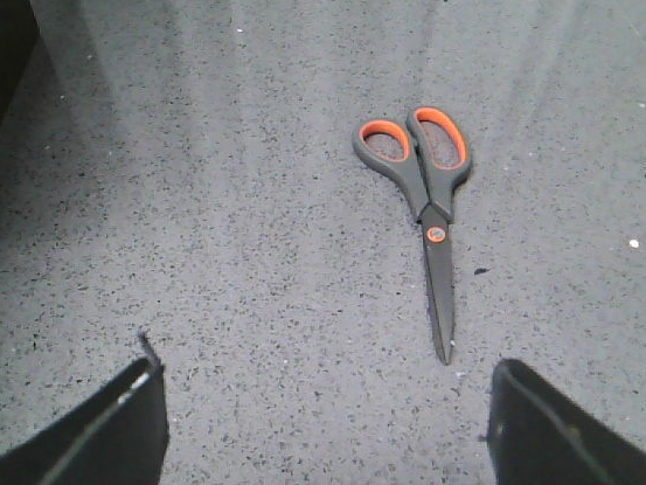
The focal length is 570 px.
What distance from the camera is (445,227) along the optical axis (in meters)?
0.343

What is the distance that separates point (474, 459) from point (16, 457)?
22.9 cm

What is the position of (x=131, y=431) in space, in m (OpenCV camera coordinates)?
(-0.032, 0.031, 0.097)

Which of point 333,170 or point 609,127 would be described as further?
point 609,127

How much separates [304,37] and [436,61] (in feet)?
0.366

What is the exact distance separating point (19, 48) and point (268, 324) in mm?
295

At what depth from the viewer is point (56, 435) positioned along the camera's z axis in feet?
0.276

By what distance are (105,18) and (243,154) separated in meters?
0.206

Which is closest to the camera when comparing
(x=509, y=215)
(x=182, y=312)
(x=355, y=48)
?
(x=182, y=312)

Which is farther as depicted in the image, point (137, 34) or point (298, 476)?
point (137, 34)

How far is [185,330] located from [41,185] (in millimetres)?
145

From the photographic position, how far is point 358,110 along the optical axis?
422 millimetres

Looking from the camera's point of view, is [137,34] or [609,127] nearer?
[609,127]

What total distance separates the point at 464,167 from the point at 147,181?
0.671 ft

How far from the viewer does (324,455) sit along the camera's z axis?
0.264 m

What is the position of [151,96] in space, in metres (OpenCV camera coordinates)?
(-0.125, -0.107, 0.423)

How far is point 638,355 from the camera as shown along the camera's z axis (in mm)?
301

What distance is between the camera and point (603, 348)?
303 millimetres

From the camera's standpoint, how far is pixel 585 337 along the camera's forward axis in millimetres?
307

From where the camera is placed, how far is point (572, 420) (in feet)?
0.292

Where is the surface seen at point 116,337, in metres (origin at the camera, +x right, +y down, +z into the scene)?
(-0.106, 0.049, 0.299)

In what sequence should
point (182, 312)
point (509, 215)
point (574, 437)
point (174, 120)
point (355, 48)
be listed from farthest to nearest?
point (355, 48) → point (174, 120) → point (509, 215) → point (182, 312) → point (574, 437)

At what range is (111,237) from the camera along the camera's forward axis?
1.113 feet
